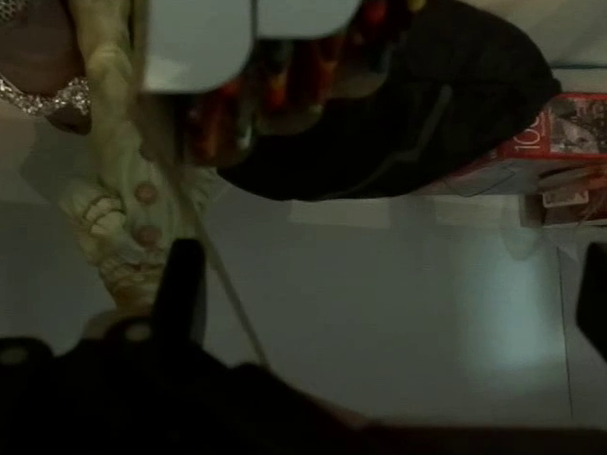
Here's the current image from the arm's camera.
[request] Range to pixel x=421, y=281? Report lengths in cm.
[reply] 72.6 cm
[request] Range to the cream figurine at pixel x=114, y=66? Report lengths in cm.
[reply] 30.0 cm
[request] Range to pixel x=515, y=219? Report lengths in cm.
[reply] 83.7 cm
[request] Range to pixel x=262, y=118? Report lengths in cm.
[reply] 17.1 cm
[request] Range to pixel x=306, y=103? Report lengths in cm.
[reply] 16.8 cm
